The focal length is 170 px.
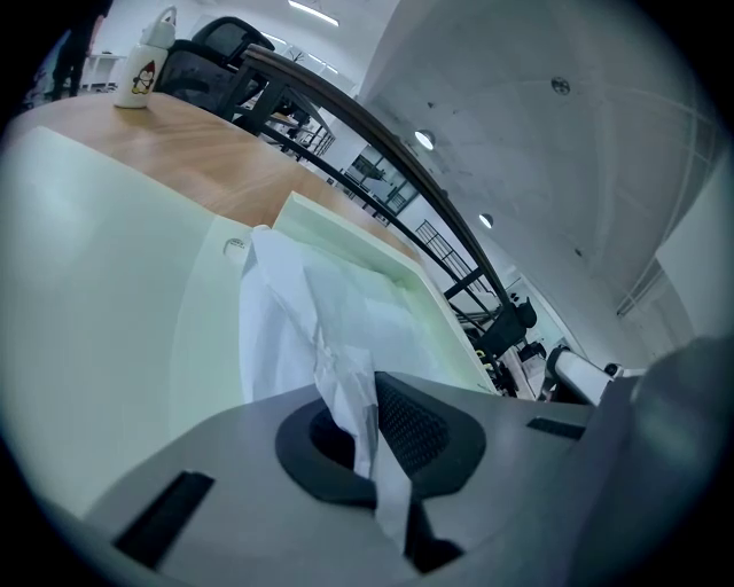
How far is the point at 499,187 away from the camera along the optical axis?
3.80m

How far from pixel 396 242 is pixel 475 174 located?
5.78 metres

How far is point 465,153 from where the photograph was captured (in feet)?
12.24

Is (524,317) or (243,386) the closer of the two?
(243,386)

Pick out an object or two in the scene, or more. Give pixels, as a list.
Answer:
- paper (304,327)
- folder (104,265)

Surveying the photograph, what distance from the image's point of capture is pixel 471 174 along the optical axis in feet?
14.01

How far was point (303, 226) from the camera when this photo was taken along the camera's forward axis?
0.541ft

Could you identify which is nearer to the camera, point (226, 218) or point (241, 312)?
point (241, 312)

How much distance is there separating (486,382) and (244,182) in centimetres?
42.0

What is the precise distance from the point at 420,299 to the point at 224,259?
0.742 ft

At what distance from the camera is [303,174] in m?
0.38

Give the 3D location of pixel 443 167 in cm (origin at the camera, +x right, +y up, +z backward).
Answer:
(257.6, 422.9, -497.3)

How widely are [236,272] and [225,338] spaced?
0.177 ft

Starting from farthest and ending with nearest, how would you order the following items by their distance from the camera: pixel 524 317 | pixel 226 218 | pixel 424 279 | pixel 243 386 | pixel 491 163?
pixel 491 163, pixel 524 317, pixel 424 279, pixel 226 218, pixel 243 386

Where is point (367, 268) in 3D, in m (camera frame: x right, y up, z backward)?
(-0.001, 0.029, -0.225)

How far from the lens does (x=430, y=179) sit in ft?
1.97

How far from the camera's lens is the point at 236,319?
0.10 metres

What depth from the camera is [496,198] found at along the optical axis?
426.5 cm
